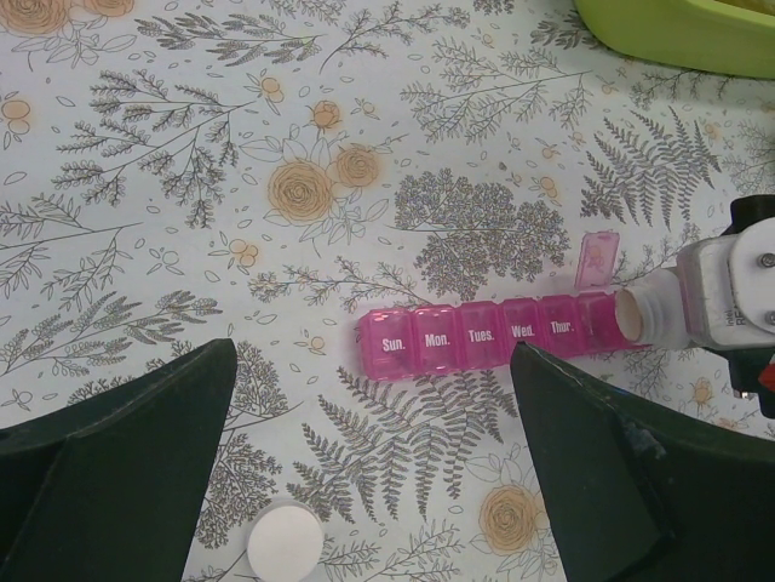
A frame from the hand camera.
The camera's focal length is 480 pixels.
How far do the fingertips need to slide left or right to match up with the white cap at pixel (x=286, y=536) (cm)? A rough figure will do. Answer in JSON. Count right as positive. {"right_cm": -5}
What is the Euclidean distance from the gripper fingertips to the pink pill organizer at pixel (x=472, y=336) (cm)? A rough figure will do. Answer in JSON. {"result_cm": 14}
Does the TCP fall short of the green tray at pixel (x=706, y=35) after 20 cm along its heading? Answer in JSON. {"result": true}
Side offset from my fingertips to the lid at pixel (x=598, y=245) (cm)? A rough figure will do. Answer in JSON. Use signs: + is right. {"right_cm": 14}
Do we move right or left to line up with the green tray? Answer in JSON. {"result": "right"}
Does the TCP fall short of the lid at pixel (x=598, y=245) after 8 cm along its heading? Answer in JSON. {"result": true}
